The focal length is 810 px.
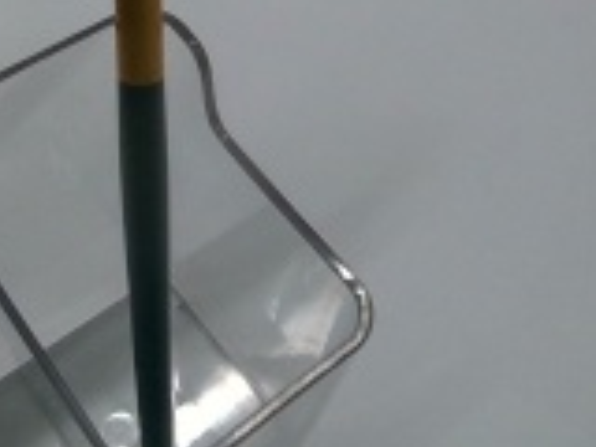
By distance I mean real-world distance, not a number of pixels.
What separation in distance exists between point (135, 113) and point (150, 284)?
0.030 m

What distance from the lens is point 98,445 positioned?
0.373ft

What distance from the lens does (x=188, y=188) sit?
0.482 ft

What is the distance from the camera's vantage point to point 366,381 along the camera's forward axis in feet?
0.683

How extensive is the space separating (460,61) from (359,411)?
0.395 feet

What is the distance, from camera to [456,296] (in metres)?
0.222

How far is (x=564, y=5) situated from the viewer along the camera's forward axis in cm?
27.9

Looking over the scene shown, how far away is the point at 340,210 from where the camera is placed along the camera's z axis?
0.231m

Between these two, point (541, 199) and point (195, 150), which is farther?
point (541, 199)

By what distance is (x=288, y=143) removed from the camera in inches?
9.43

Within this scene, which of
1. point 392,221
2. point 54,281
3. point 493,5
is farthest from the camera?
point 493,5

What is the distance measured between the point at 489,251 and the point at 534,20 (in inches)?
3.67

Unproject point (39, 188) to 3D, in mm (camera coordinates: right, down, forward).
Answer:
(-48, -7, 147)

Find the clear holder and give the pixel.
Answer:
[262,411]

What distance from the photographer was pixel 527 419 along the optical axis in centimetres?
20.9

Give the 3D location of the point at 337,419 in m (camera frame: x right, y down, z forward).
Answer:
(0.009, 0.047, 0.203)

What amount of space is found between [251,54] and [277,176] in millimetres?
46
